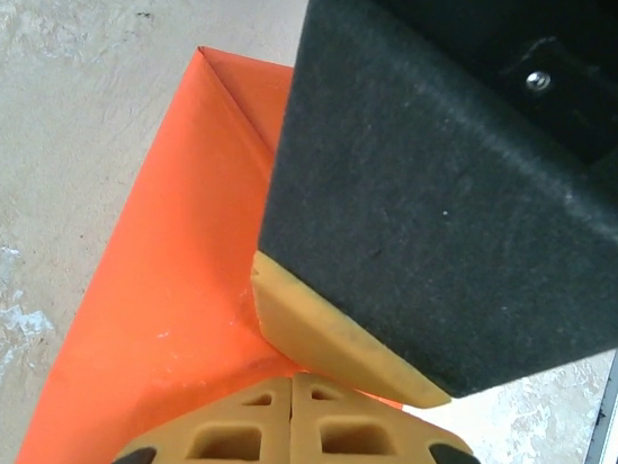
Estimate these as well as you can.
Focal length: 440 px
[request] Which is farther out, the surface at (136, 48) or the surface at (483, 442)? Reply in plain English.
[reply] Probably the surface at (136, 48).
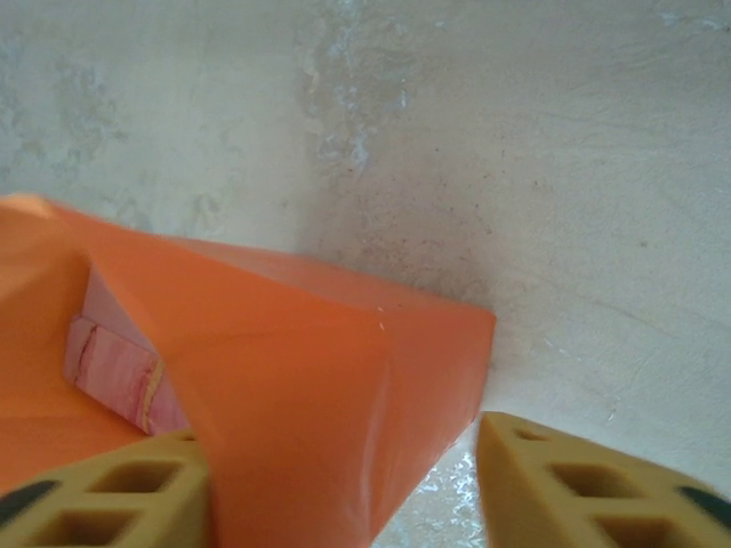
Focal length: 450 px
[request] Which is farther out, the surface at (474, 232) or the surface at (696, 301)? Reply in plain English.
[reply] Probably the surface at (474, 232).
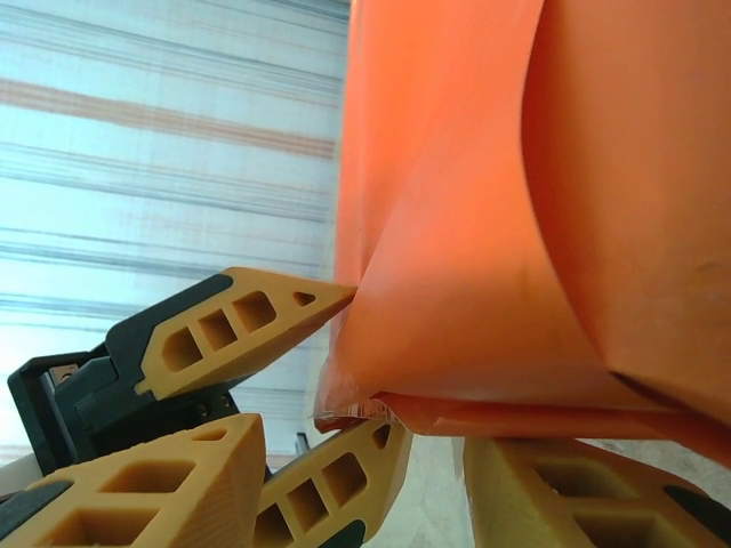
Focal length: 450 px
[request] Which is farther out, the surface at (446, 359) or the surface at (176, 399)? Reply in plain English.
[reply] Probably the surface at (176, 399).
